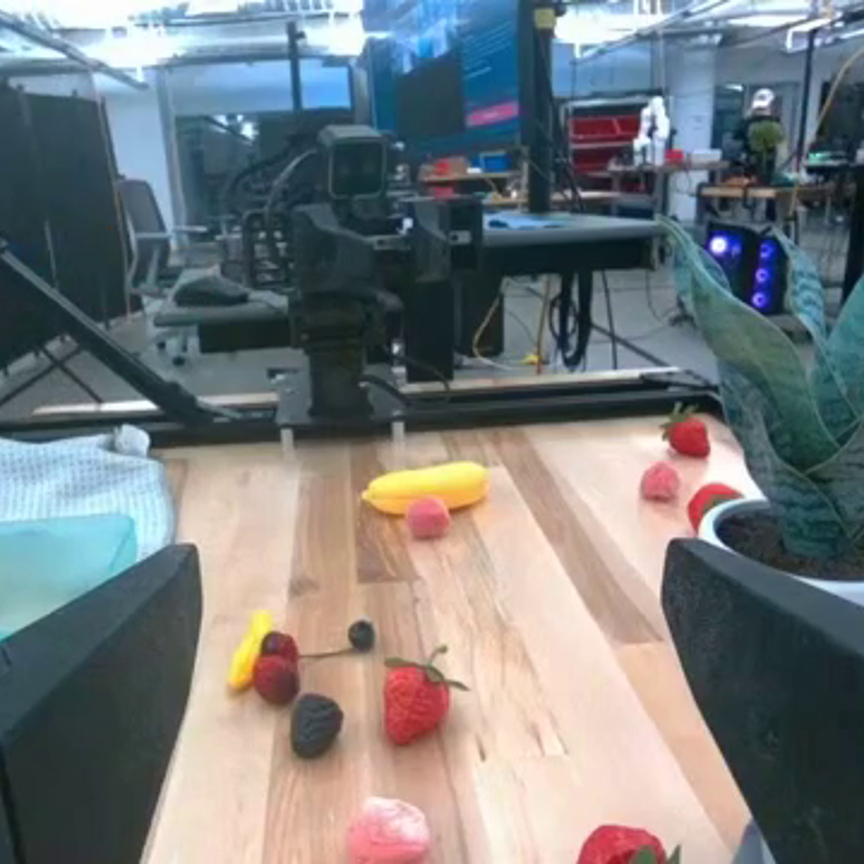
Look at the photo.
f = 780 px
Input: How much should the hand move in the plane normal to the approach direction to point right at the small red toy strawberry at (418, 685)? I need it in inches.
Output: Right: 0.6 in, down: 6.9 in.
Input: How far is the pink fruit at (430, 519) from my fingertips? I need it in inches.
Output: 17.1 in.
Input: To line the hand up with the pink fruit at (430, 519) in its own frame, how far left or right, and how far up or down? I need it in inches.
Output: Right: 1.5 in, down: 7.4 in.
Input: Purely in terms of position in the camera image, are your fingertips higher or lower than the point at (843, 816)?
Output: Higher.
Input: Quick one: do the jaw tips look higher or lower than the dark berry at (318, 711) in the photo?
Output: Higher.
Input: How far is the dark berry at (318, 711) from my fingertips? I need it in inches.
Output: 10.4 in.
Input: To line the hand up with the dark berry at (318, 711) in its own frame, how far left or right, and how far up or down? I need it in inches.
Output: Left: 1.2 in, down: 7.2 in.
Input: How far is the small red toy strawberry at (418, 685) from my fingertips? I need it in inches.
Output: 10.4 in.
